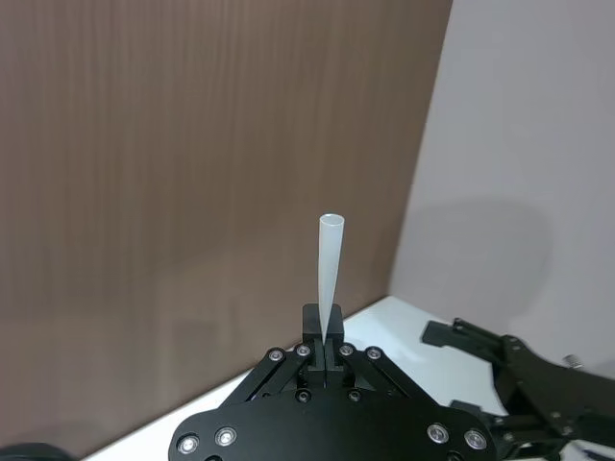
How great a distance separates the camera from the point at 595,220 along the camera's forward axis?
1.809ft

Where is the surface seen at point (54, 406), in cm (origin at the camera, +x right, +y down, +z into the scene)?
(-23.4, 16.2, 34.7)

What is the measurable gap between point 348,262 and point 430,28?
16.23 inches

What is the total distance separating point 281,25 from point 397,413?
1.233ft

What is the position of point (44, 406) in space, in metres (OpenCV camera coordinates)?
(-0.237, 0.158, 0.339)

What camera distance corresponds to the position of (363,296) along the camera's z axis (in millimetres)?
795

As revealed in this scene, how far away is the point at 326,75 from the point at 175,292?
12.27 inches

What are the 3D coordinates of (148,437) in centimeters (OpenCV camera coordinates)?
(-17.8, 23.0, 42.1)

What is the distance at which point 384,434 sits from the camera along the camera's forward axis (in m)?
0.121

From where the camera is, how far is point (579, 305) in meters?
0.581

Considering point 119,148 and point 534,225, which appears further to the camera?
point 534,225

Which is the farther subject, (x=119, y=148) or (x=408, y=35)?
(x=408, y=35)

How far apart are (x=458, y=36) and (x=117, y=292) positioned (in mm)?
654

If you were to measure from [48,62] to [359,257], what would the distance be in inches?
22.50

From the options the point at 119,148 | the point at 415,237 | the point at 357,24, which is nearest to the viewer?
the point at 119,148

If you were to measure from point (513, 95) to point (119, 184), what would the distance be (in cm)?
59.1

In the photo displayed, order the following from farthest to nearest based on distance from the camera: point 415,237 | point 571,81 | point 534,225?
point 415,237 > point 534,225 > point 571,81

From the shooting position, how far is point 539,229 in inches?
23.73

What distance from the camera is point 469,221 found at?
2.235 ft

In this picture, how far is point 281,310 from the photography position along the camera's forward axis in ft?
1.965

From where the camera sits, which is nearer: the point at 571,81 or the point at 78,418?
the point at 78,418

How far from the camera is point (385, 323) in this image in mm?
744

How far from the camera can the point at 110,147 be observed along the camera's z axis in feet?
0.983
